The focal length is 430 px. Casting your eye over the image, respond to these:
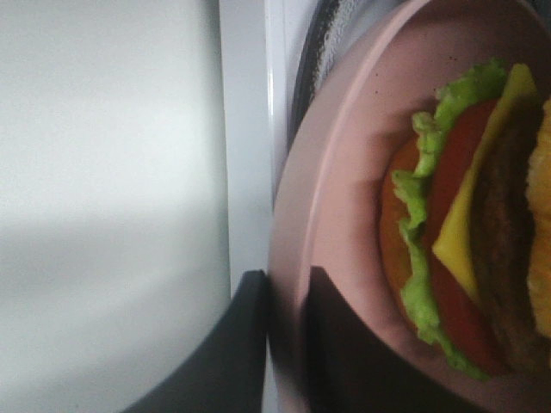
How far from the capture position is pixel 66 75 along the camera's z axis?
156 mm

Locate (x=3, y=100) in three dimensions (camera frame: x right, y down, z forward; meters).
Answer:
(-0.091, -0.030, 0.144)

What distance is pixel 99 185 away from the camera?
16.3 cm

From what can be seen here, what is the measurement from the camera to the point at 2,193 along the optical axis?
0.145 meters

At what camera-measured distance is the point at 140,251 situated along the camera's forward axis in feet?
0.573

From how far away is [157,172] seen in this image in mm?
178

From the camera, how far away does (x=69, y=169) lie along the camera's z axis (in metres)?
0.157

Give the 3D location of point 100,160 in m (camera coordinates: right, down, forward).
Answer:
(-0.066, -0.012, 0.163)

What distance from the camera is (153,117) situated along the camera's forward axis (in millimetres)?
176

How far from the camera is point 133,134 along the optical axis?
0.171 metres
